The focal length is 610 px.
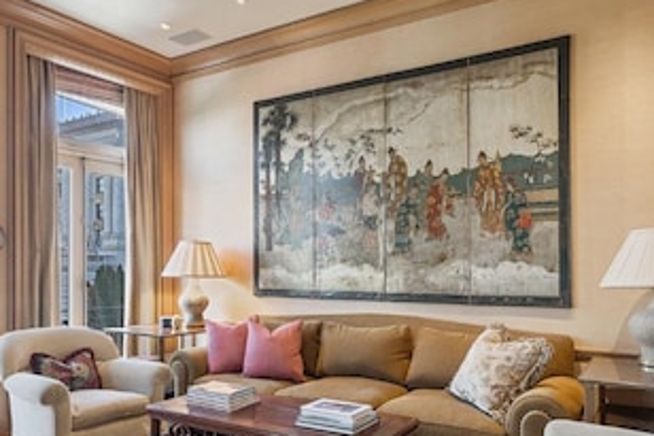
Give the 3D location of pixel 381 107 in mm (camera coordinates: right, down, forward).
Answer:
(372, -800, 4680)

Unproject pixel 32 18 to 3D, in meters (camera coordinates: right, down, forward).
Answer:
(-2.22, -1.49, 4.49)

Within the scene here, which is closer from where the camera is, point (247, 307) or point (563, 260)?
point (563, 260)

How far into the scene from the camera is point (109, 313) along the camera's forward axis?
17.4 feet

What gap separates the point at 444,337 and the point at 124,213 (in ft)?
10.1

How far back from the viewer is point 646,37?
3.88 metres

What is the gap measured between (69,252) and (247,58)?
2289 millimetres

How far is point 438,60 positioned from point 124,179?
2.88 m

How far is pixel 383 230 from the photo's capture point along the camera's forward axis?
4.58 metres

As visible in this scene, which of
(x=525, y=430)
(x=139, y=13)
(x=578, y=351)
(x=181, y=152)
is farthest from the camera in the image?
(x=181, y=152)

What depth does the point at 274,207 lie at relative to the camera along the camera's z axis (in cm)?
508

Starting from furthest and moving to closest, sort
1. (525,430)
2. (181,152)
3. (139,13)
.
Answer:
(181,152)
(139,13)
(525,430)

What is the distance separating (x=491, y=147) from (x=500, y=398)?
1.70 meters

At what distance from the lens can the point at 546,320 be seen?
401 centimetres

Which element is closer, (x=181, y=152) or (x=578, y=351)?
(x=578, y=351)

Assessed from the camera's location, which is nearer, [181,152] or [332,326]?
[332,326]

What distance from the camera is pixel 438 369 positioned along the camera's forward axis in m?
3.90

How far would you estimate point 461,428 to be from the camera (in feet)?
10.5

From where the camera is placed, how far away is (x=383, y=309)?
457 cm

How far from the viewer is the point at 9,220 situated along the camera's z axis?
14.1 ft

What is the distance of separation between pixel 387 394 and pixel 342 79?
8.10 ft

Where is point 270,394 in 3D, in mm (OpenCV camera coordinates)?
(-367, 1125, 3770)

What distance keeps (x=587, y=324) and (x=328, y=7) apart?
2853mm
